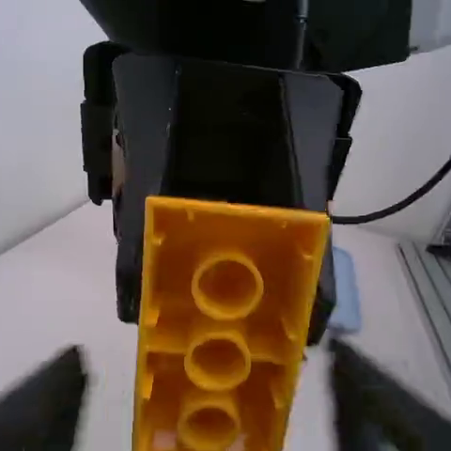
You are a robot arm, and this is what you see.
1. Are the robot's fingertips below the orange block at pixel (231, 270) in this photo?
Yes.
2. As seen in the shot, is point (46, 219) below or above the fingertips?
Point (46, 219) appears above the fingertips in the shot.
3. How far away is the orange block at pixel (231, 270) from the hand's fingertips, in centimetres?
It's 4.0 cm.
